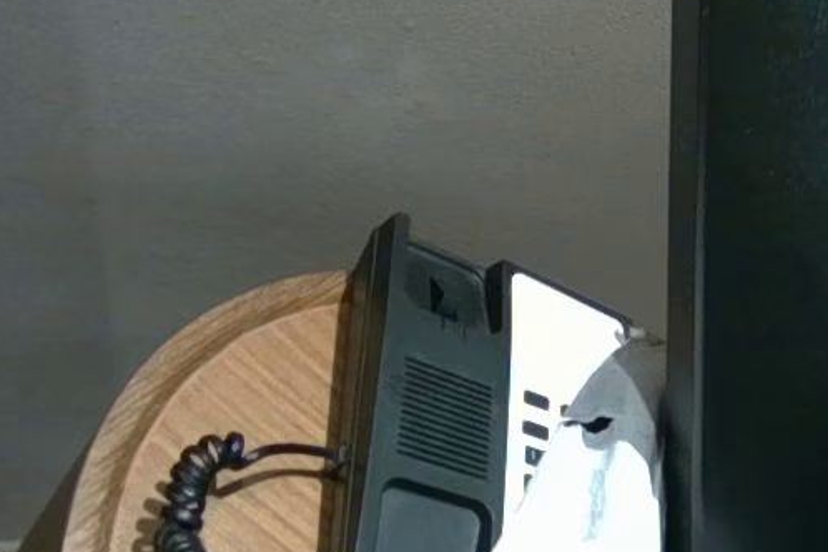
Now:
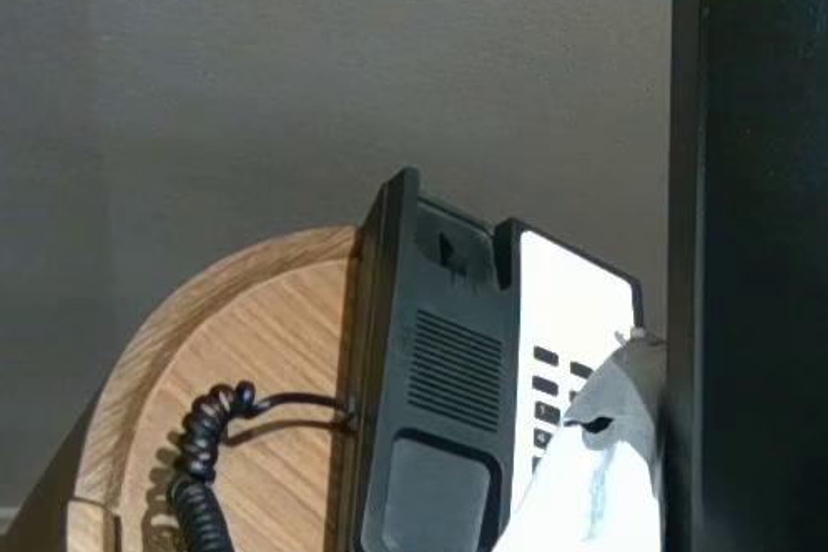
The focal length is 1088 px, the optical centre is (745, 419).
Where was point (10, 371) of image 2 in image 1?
[7, 410]
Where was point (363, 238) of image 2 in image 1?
[354, 283]
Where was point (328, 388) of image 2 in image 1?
[318, 436]
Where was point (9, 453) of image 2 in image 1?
[6, 489]
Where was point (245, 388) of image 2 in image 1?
[234, 438]
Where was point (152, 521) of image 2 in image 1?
out of view
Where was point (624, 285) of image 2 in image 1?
[616, 324]
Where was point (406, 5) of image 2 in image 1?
[396, 50]
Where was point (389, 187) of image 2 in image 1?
[380, 232]
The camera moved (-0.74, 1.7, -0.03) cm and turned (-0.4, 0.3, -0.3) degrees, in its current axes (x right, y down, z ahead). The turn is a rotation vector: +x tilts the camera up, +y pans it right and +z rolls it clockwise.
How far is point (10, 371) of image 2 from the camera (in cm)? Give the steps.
Same point in image 1: (7, 410)
Lens distortion: too large to triangulate
Estimated depth ≈ 67.7 cm
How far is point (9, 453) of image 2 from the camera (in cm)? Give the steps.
Same point in image 1: (6, 489)
Lens distortion: too large to triangulate
Estimated depth ≈ 75.7 cm
